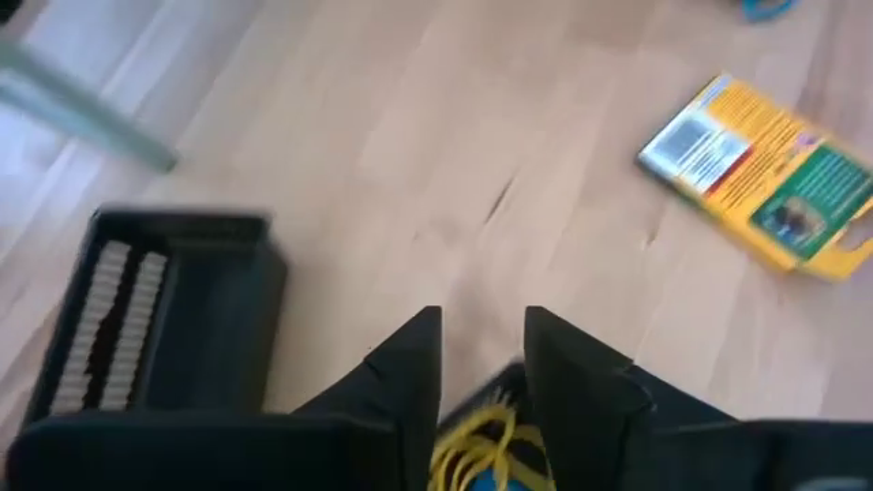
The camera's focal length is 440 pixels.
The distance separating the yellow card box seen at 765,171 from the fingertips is 21.6 centimetres.
